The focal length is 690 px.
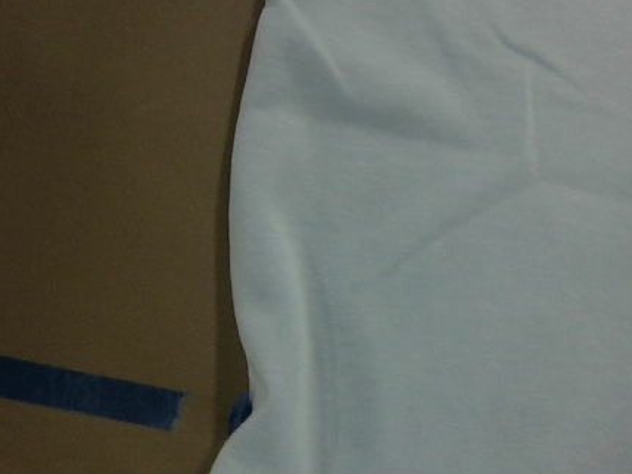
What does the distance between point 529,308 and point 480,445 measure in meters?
0.04

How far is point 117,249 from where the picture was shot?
0.18 meters

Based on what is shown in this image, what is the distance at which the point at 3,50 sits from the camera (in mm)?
183

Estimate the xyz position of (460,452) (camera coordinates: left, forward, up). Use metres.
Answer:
(-0.038, 0.183, -0.057)

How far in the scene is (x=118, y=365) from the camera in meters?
0.17

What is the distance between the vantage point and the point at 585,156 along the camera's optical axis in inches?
8.10

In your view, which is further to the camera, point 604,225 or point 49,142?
point 604,225

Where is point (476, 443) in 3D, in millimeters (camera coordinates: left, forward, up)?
(-42, 184, -55)

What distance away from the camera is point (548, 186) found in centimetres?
20.2

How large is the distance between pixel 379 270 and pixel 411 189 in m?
0.03

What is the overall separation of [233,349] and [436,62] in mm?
100

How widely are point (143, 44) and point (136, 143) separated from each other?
0.03 metres

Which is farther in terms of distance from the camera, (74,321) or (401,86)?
(401,86)

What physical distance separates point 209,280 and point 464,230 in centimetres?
7.2

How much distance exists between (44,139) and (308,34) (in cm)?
7.9

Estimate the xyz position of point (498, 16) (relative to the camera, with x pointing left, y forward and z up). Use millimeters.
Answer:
(-53, 209, 65)

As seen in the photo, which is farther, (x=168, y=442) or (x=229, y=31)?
(x=229, y=31)

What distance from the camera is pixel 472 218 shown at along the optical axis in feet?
0.64

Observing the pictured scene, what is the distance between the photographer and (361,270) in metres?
0.19

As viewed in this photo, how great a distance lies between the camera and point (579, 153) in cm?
20.6

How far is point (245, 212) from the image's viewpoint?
18.5cm
